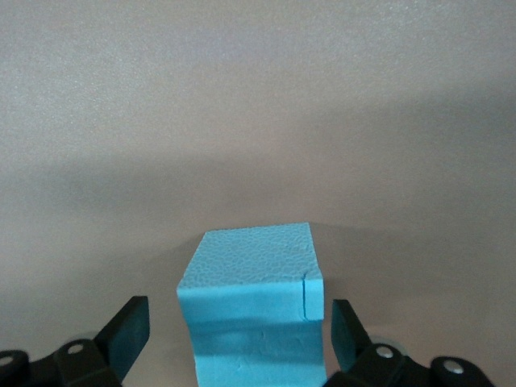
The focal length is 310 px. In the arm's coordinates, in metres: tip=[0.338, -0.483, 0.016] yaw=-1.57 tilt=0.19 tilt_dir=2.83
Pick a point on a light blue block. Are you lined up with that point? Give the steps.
Light blue block: at (249, 267)
Where the gripper would land: (240, 315)
Gap right in the image ≈ 0.007 m
Gap up in the image ≈ 0.038 m
Image right, in the arm's axes = (cos(yaw), sin(yaw)) = (cos(-1.57), sin(-1.57)) = (0.001, -1.000)
Image up, in the arm's axes = (-sin(yaw), cos(yaw)) = (1.000, 0.001)
Move = gap right × image right + gap up × image up = 0.007 × (0.001, -1.000) + 0.038 × (1.000, 0.001) = (0.038, -0.007) m
Target = tip + move = (0.338, -0.483) + (0.038, -0.007) = (0.376, -0.490) m
Length of the move = √(0.038² + (-0.007)²) = 0.039 m
Lined up (within 0.02 m)? 0.039 ≥ 0.02, so no
